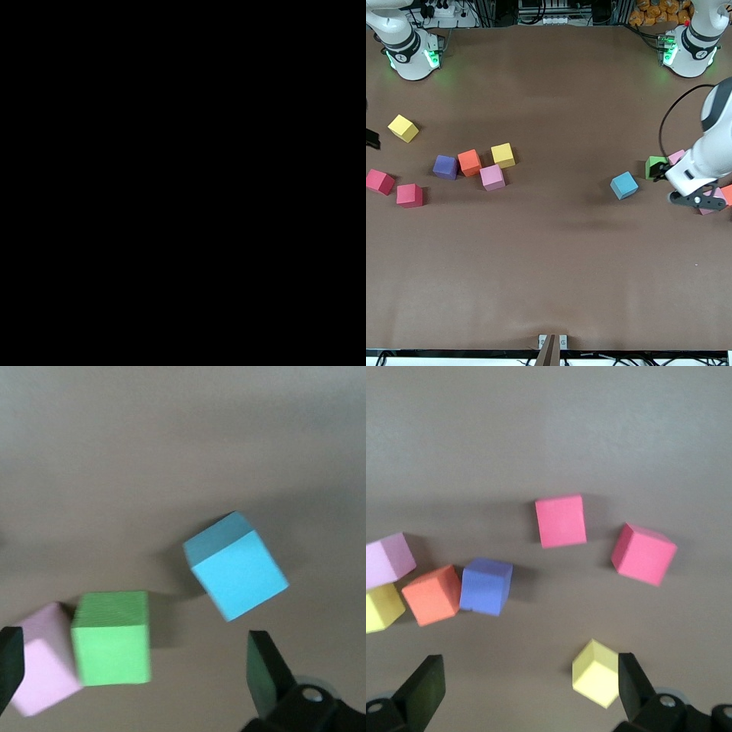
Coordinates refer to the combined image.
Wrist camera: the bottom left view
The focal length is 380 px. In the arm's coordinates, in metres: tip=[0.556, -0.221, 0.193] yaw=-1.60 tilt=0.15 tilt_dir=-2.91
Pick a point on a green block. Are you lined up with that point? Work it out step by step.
Green block: at (111, 638)
Where the gripper would land: (140, 522)
Gap right in the image ≈ -0.028 m
Gap up in the image ≈ -0.085 m
Image right, in the arm's axes = (cos(yaw), sin(yaw)) = (cos(-1.60), sin(-1.60)) = (-0.029, -1.000)
Image up, in the arm's axes = (-sin(yaw), cos(yaw)) = (1.000, -0.029)
Move = gap right * image right + gap up * image up = -0.028 * (-0.029, -1.000) + (-0.085) * (1.000, -0.029) = (-0.084, 0.030) m
New position = tip + move = (0.556, -0.221) + (-0.084, 0.030) = (0.472, -0.191) m
Distance to move = sqrt((-0.084)^2 + 0.030^2) = 0.089 m
Lined up (within 0.02 m)? 0.089 >= 0.02, so no
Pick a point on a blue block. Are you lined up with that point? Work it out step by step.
Blue block: at (236, 564)
Where the gripper would land: (140, 522)
Gap right in the image ≈ 0.078 m
Gap up in the image ≈ -0.023 m
Image right, in the arm's axes = (cos(yaw), sin(yaw)) = (cos(-1.60), sin(-1.60)) = (-0.029, -1.000)
Image up, in the arm's axes = (-sin(yaw), cos(yaw)) = (1.000, -0.029)
Move = gap right * image right + gap up * image up = 0.078 * (-0.029, -1.000) + (-0.023) * (1.000, -0.029) = (-0.025, -0.077) m
New position = tip + move = (0.556, -0.221) + (-0.025, -0.077) = (0.531, -0.298) m
Distance to move = sqrt((-0.025)^2 + (-0.077)^2) = 0.081 m
Lined up (within 0.02 m)? 0.081 >= 0.02, so no
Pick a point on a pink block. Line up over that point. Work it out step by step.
Pink block: at (46, 673)
Where the gripper would land: (140, 522)
Gap right in the image ≈ -0.086 m
Gap up in the image ≈ -0.118 m
Image right, in the arm's axes = (cos(yaw), sin(yaw)) = (cos(-1.60), sin(-1.60)) = (-0.029, -1.000)
Image up, in the arm's axes = (-sin(yaw), cos(yaw)) = (1.000, -0.029)
Move = gap right * image right + gap up * image up = -0.086 * (-0.029, -1.000) + (-0.118) * (1.000, -0.029) = (-0.116, 0.089) m
New position = tip + move = (0.556, -0.221) + (-0.116, 0.089) = (0.440, -0.132) m
Distance to move = sqrt((-0.116)^2 + 0.089^2) = 0.146 m
Lined up before moving (within 0.02 m)? 0.146 >= 0.02, so no
